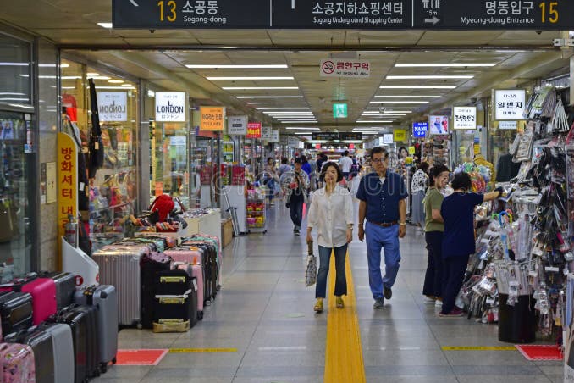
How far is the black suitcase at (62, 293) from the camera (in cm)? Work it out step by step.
Opposite edges: (50, 274), (62, 309)
Real size ≈ 29.2 cm
Apparent size = √((62 − 50)² + (309 − 274)²) = 37 px
Focal length ≈ 670 px
Depth = focal length × real size / apparent size = 670 × 29.2 / 37 = 528.8 cm
